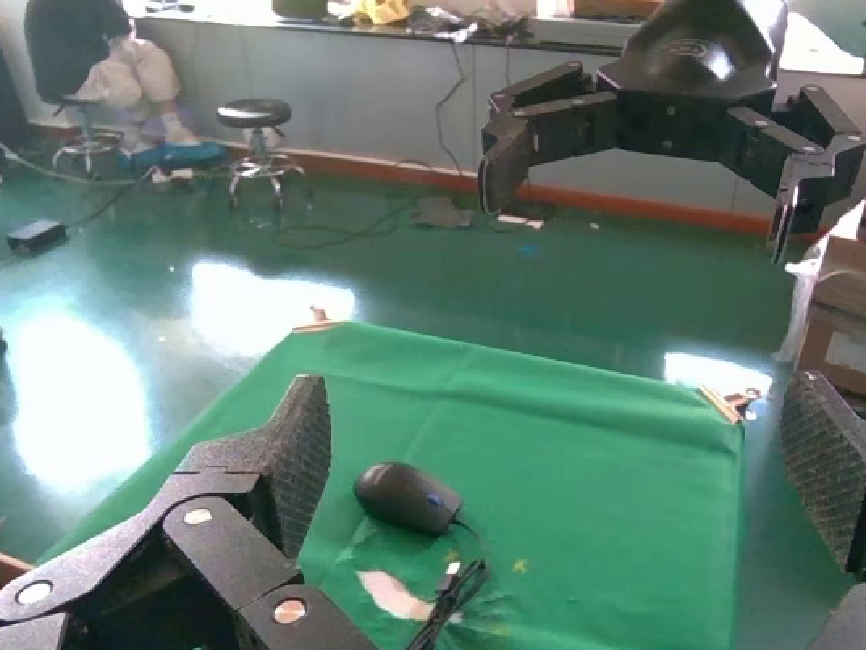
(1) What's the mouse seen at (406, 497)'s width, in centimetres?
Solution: 6 centimetres
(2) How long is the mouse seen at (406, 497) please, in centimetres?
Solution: 10 centimetres
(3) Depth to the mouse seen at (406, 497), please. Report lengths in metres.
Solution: 0.67 metres
